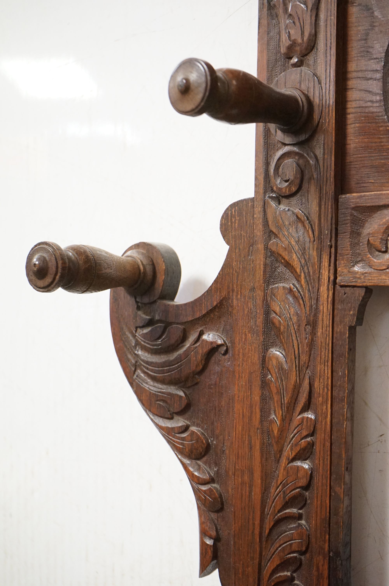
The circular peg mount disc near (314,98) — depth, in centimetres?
Approx. 82.6 cm
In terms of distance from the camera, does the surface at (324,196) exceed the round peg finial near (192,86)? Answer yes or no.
Yes
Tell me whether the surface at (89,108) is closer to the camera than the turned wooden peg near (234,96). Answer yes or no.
No
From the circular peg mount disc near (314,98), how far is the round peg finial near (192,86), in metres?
Approx. 0.168 m
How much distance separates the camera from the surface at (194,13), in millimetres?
Approx. 1051 mm
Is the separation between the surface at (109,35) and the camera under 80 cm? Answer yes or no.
No
